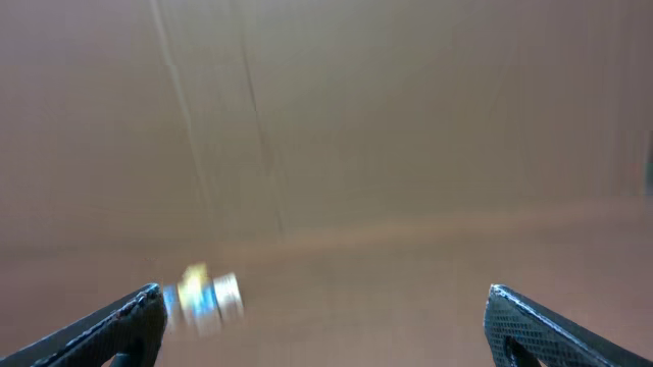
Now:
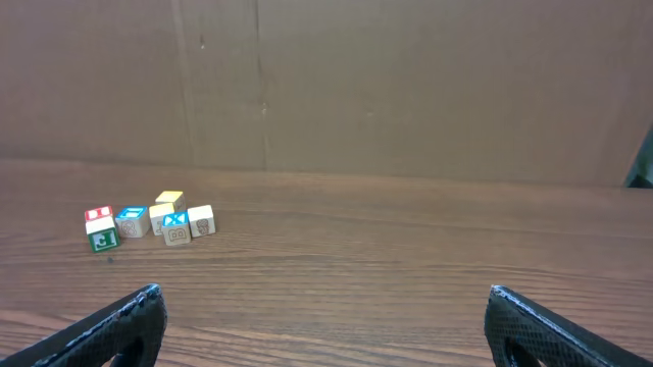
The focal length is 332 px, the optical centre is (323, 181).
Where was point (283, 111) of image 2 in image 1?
[290, 174]
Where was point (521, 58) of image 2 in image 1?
[506, 86]
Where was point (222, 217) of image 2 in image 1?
[247, 287]
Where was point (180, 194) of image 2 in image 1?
[203, 266]
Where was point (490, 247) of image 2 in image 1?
[516, 276]
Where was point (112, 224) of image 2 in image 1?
hidden
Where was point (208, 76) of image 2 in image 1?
[217, 154]
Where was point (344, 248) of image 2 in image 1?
[369, 301]
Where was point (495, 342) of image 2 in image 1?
on the gripper
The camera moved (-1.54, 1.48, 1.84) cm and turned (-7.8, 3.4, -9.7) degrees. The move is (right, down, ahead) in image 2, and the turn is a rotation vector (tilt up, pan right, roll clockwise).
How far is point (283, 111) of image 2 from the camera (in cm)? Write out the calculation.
Match in image 1: (290, 174)
Lens distortion: small
Without the rotation = (290, 174) rotated by (7.8, -3.4, 9.7) degrees = (275, 121)
Shift in y = 121 − 111 = 10 px
Pixels from centre = 121 − 181 = -60 px
Depth = (focal length × move down − pixels from centre × move ahead) / shift = (332 × 1.48 − (-60) × 1.84) / 10 = (491.36 − (-110.4)) / 10 = 601.76 / 10 = 60.2 cm
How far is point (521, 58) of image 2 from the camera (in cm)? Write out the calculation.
Match in image 1: (506, 86)
Lens distortion: small
Without the rotation = (506, 86) rotated by (7.8, -3.4, 9.7) degrees = (505, 71)
Shift in x = 505 − 521 = -16 px
Pixels from centre = 505 − 323 = 182 px
Depth = (focal length × move right − pixels from centre × move ahead) / shift = (332 × (-1.54) − 182 × 1.84) / (-16) = (-511.28 − 334.88) / (-16) = -846.16 / (-16) = 52.9 cm
